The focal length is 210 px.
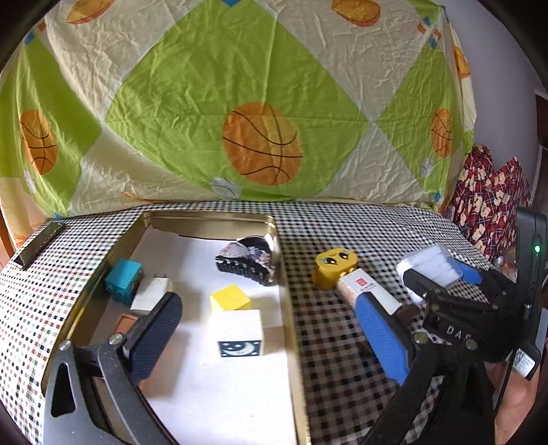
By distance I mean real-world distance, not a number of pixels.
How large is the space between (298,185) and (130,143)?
345 mm

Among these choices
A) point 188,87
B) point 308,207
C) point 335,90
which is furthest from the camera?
point 308,207

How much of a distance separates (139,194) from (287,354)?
0.401 m

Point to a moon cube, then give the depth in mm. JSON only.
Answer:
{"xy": [240, 334], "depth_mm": 149}

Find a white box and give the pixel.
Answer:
(370, 288)

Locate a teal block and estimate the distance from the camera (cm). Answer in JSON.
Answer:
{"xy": [124, 281], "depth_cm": 17.5}

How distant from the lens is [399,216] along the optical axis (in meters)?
0.457

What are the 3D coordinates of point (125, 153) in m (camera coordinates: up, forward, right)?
(0.155, 0.315, -0.274)

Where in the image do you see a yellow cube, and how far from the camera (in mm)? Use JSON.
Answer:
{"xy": [230, 297], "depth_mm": 190}

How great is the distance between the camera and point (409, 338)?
0.064 metres

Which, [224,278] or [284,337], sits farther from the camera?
[224,278]

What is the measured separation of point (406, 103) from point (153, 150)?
577mm

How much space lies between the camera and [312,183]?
423 millimetres

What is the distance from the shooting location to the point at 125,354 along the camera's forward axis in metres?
0.057

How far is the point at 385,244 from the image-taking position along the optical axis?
0.351 meters

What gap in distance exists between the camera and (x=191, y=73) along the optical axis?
25.5 cm

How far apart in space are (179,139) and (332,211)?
0.347 m

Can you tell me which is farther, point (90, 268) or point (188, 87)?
point (188, 87)

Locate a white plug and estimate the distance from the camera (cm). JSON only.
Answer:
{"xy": [151, 294], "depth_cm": 17.9}

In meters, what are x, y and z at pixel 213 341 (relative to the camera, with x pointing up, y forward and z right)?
(-0.098, 0.170, -0.050)

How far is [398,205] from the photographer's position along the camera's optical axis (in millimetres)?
508

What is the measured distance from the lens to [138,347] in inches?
2.47
